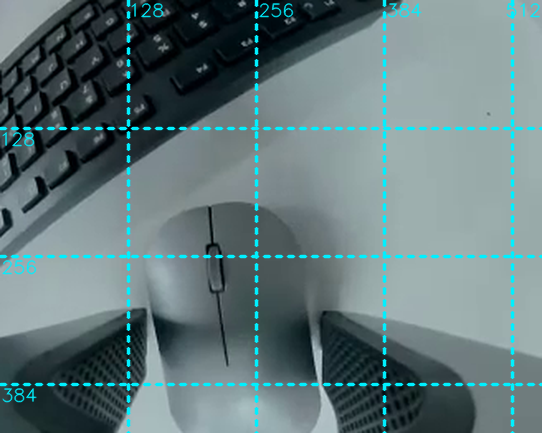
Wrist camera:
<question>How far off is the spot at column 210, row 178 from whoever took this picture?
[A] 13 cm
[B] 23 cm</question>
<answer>[A]</answer>
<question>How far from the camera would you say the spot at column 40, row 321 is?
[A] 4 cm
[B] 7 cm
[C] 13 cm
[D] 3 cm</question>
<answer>[C]</answer>
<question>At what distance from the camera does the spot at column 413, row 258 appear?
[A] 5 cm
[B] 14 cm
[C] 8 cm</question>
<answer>[B]</answer>
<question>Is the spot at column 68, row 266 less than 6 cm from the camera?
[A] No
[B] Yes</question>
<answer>[A]</answer>
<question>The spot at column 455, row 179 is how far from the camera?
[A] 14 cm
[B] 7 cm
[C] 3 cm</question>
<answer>[A]</answer>
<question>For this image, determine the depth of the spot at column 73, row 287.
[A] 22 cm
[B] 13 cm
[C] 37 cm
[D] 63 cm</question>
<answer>[B]</answer>
